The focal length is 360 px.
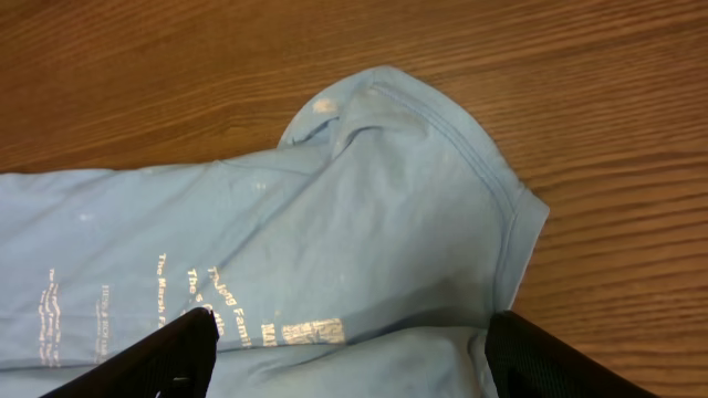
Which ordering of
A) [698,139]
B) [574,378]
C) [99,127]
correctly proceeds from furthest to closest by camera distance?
[99,127] > [698,139] > [574,378]

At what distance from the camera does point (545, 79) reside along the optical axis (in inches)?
10.06

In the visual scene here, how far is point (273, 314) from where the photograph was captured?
293 mm

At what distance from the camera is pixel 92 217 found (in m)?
0.336

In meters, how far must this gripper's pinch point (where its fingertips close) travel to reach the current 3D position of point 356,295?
0.189

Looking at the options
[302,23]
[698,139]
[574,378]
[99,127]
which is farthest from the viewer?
[99,127]

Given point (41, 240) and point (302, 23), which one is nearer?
point (302, 23)

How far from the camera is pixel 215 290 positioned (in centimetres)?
30.5

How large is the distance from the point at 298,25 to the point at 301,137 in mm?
95

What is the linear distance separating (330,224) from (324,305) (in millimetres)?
64

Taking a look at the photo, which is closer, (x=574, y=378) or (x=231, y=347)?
(x=574, y=378)

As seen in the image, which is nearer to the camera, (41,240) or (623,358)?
(623,358)

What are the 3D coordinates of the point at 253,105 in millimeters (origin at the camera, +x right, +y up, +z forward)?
(-82, 78, 304)

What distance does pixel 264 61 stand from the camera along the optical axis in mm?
304

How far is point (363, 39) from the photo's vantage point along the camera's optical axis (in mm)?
286

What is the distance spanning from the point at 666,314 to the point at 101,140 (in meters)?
0.475

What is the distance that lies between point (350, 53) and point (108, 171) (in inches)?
9.77

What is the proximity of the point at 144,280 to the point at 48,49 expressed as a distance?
0.254 metres

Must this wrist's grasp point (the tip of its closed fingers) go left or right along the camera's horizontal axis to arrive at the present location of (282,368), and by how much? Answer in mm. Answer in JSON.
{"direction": "left", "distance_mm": 55}

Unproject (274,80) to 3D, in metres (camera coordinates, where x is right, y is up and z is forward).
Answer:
(-0.064, 0.099, 0.301)

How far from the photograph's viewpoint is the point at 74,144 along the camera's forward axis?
0.344m

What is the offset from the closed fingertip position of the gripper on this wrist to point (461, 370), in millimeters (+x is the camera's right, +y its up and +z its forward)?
(75, -82, 146)

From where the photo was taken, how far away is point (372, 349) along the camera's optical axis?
26.7 cm

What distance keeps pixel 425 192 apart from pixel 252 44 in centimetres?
19.3

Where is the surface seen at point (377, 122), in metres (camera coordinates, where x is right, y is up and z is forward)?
(0.021, 0.059, 0.280)

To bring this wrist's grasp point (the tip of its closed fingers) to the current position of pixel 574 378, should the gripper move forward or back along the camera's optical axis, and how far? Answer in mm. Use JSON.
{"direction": "back", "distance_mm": 35}

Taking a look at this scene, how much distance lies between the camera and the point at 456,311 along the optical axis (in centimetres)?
26.2
